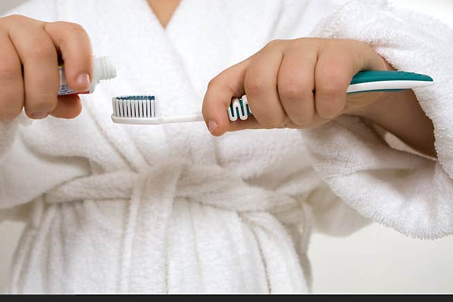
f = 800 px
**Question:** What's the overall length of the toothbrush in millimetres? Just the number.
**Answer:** 188

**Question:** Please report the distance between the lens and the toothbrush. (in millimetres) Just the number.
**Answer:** 471

